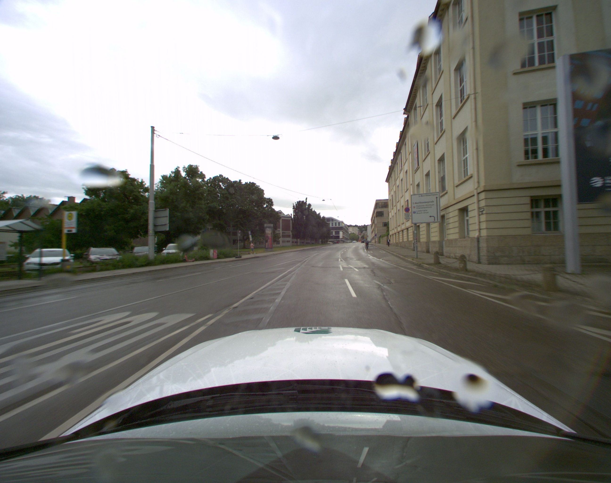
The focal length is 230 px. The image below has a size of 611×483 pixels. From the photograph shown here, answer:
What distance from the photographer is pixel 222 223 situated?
45.8 metres

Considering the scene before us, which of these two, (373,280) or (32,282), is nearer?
(373,280)

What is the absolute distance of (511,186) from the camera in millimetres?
11627

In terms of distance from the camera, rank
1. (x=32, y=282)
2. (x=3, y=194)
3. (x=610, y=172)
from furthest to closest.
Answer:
(x=3, y=194) > (x=32, y=282) > (x=610, y=172)

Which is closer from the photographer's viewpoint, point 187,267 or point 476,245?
point 476,245

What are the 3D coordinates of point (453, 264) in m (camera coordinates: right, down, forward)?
(7.56, 1.25, 12.04)

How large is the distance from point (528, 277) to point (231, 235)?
192ft

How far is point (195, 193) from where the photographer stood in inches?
1215

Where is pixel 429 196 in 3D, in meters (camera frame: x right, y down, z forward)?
(9.02, -3.22, 17.15)

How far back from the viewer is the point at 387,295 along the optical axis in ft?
21.4

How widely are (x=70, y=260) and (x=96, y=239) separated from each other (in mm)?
24470

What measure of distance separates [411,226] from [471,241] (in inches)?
801

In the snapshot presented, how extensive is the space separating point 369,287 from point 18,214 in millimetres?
103475

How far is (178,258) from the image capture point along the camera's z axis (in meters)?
19.9

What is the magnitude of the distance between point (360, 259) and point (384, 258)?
235cm

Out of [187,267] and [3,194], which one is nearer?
[187,267]

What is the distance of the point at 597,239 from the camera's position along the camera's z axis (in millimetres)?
10746

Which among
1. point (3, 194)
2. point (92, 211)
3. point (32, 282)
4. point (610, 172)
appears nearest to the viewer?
point (610, 172)

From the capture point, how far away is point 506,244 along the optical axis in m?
11.6

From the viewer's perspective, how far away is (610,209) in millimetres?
10727

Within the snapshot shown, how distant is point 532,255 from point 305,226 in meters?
69.4

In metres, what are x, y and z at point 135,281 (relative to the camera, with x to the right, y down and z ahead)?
(-8.45, 1.99, 11.11)

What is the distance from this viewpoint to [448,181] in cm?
1689
